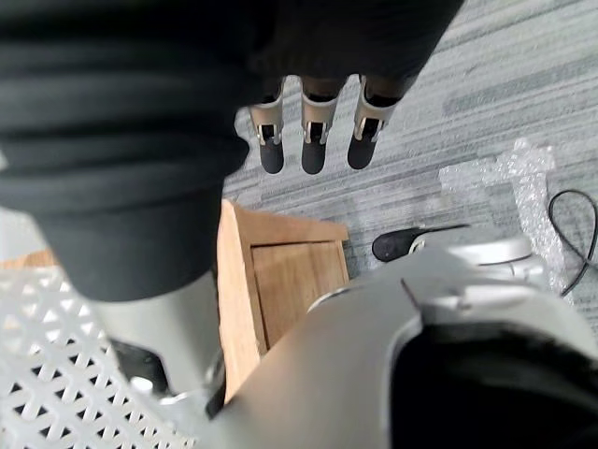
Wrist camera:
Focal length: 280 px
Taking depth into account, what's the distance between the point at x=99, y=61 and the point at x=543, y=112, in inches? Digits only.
29.6
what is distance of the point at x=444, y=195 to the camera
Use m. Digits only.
0.615
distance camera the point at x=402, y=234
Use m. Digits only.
0.636
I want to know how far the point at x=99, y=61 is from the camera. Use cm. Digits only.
3.7
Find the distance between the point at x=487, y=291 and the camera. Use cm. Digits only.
10.3
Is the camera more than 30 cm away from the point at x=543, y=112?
Yes
